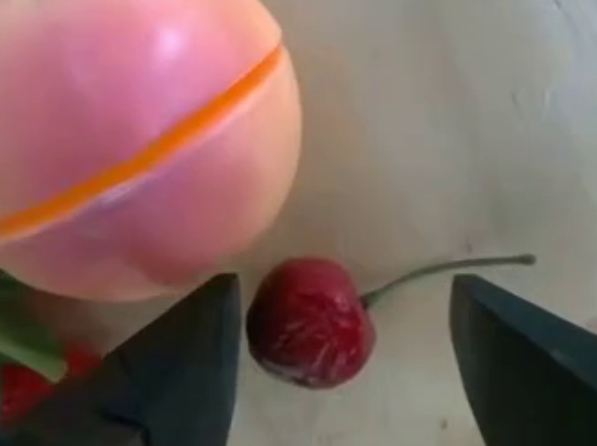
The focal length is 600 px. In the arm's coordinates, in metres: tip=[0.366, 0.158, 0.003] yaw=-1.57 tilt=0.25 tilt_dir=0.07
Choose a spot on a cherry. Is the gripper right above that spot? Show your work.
Cherry: pixel (311, 320)
Spot straight below the gripper: (360, 298)
Error right in the picture ~ -0.009 m
Error up in the picture ~ -0.002 m
Picture right, in the arm's axes = (cos(yaw), sin(yaw)) = (cos(-1.57), sin(-1.57)) = (0.001, -1.000)
Picture up, in the arm's axes = (-sin(yaw), cos(yaw)) = (1.000, 0.001)
Move = error right * picture right + error up * picture up = -0.009 * (0.001, -1.000) + (-0.002) * (1.000, 0.001) = (-0.002, 0.009) m
Goal = tip + move = (0.366, 0.158) + (-0.002, 0.009) = (0.364, 0.167) m
Length of the move = sqrt((-0.002)**2 + 0.009**2) = 0.009 m
Lined up (within 0.02 m)? 0.009 < 0.02, so yes
